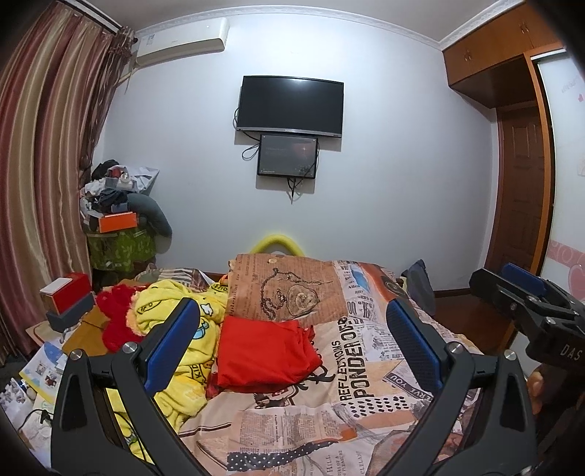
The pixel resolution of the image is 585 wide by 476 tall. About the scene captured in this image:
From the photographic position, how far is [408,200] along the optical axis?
5.273ft

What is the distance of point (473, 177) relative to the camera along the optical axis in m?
1.568

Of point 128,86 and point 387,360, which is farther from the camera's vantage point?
point 128,86

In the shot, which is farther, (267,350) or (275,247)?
(275,247)

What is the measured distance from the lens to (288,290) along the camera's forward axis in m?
0.766

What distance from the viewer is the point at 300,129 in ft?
4.571

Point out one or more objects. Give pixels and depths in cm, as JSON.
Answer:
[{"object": "bed", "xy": [369, 370], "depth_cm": 41.9}]

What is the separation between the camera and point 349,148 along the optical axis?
4.933 feet

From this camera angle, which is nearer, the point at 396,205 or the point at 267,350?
the point at 267,350

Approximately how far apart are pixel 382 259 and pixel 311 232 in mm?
628

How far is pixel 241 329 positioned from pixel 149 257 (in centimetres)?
135.0

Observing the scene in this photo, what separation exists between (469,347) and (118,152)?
2507 mm

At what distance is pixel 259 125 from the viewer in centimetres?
138.0

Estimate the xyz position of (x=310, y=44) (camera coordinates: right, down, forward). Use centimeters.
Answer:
(14.1, -149.2, 128.0)

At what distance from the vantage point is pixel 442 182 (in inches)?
62.05

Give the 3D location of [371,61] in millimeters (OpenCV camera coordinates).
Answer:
(630, -1399, 1322)

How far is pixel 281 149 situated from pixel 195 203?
75.2cm

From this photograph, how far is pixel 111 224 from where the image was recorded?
1066mm
